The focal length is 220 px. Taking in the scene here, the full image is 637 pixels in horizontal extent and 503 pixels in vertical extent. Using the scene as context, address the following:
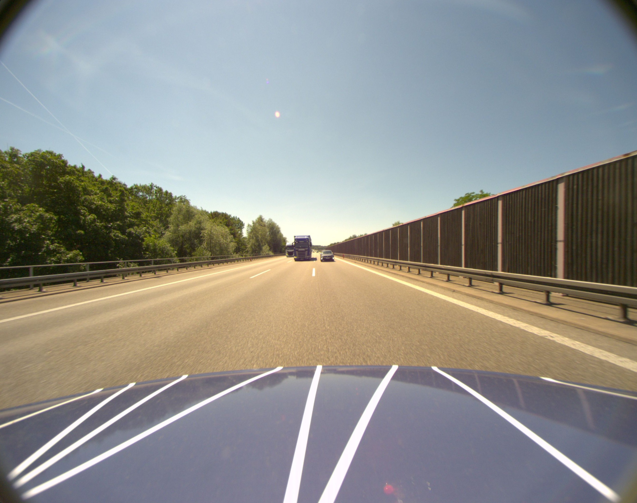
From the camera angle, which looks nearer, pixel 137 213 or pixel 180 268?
pixel 180 268

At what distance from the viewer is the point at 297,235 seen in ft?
119

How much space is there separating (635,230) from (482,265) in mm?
4379

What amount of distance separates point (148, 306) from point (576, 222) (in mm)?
12433

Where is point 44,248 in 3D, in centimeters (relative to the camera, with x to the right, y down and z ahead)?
(-1628, -32, 1322)

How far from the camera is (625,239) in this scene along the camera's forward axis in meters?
4.84

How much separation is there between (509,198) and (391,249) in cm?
1231

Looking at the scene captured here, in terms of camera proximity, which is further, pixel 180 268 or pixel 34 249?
pixel 180 268

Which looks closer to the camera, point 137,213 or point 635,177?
point 635,177

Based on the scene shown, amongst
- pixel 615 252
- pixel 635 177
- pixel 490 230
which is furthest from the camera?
pixel 490 230

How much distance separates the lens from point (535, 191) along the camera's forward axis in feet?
22.1

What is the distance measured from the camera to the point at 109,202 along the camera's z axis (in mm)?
19934

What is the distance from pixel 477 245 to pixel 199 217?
39826 millimetres

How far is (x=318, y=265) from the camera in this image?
23.9 m

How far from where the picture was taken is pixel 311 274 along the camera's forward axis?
15.3 meters

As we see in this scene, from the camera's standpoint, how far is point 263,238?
202 ft

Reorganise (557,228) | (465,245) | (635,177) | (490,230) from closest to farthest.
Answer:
(635,177)
(557,228)
(490,230)
(465,245)

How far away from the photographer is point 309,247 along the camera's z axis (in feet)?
111

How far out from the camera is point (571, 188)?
5.80m

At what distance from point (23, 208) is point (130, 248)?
246 inches

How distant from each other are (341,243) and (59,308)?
5326cm

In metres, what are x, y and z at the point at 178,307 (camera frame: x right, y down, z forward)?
(-4.38, 1.67, 6.94)

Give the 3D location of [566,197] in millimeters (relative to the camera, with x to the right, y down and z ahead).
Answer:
(6518, -1480, 5898)
